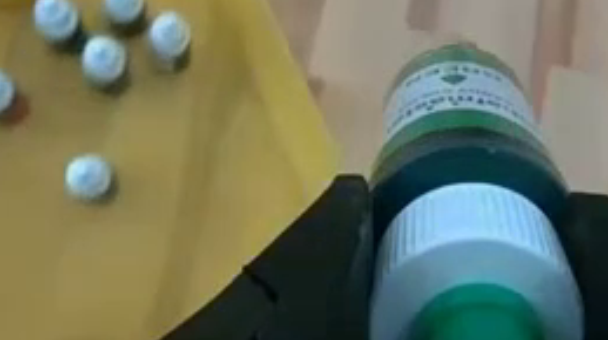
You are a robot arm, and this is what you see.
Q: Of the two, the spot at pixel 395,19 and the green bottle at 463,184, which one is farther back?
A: the spot at pixel 395,19
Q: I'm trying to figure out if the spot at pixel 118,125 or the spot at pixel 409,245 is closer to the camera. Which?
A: the spot at pixel 409,245
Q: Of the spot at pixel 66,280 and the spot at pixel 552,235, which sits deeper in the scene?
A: the spot at pixel 66,280
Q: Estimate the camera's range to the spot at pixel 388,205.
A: roughly 10.5 centimeters
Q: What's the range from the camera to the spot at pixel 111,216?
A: roughly 38.2 centimeters
